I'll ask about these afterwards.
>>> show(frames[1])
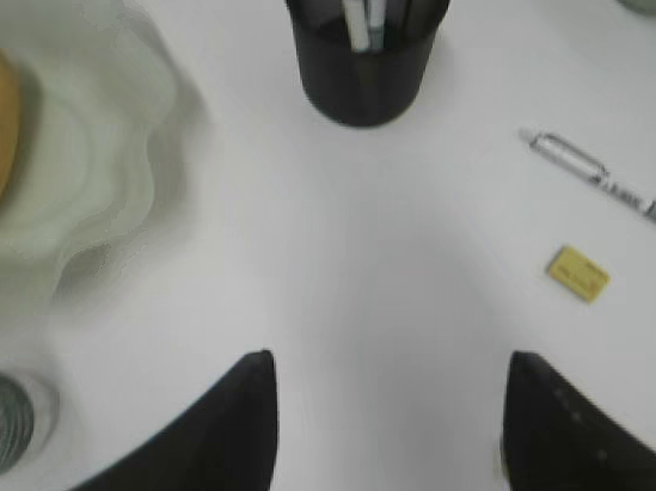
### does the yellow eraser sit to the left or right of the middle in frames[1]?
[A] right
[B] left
[A] right

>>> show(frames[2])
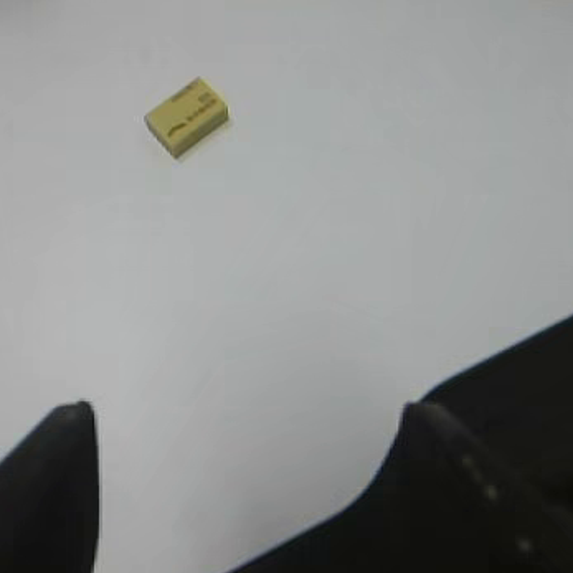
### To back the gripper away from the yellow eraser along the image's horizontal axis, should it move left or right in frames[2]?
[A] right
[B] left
[A] right

